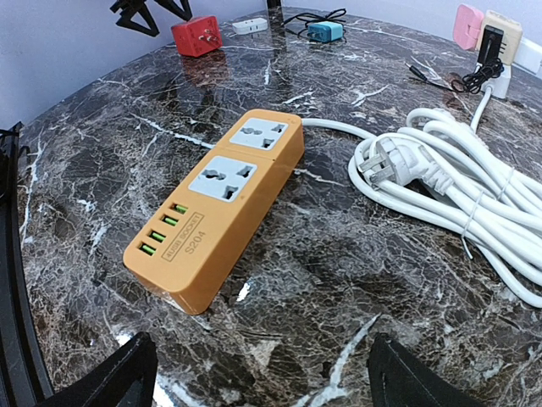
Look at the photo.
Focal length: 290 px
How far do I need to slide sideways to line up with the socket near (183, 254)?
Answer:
Left: 4.2 centimeters.
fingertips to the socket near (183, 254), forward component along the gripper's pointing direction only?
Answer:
5.8 centimeters.
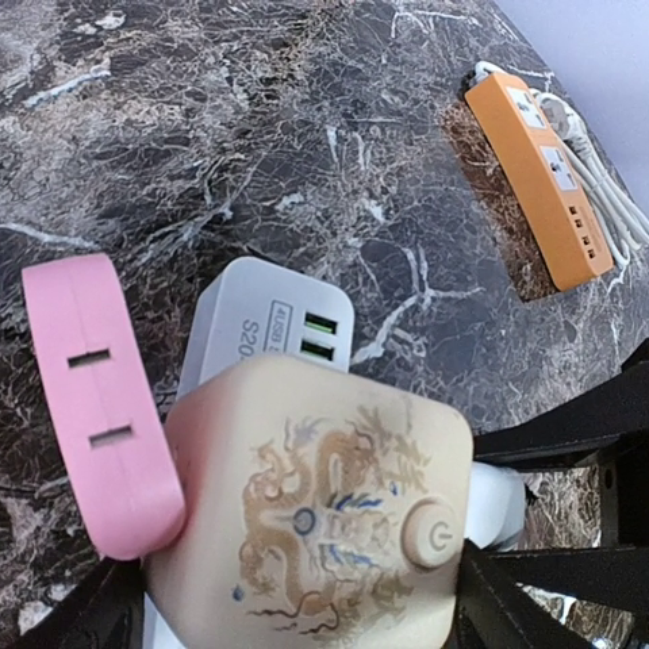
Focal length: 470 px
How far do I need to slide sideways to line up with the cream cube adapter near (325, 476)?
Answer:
Right: 0.4 centimeters.
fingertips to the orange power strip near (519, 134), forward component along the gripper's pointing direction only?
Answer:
23.3 centimeters.
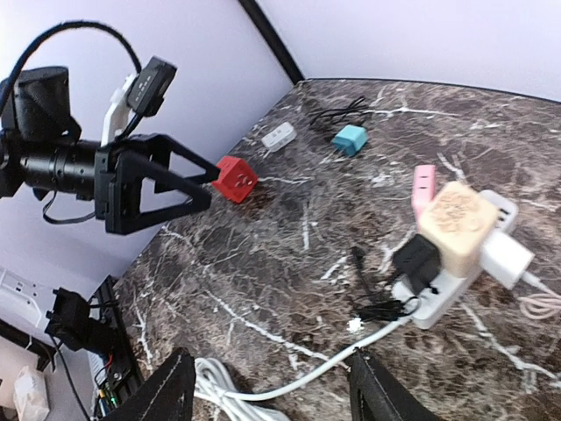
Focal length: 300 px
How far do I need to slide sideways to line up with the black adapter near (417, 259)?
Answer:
Right: 11.9 centimeters.
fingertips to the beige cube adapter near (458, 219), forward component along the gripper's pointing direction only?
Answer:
12.6 centimeters.
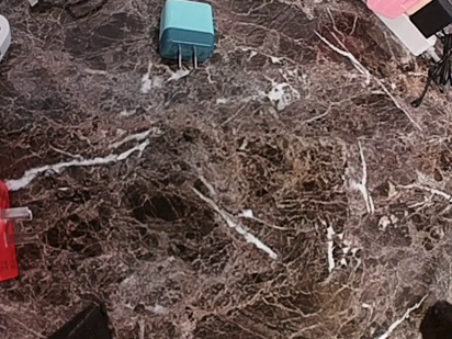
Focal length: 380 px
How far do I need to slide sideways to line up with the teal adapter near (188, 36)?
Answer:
Left: 6.1 centimeters.
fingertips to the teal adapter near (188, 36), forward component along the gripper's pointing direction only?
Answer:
22.5 centimeters.
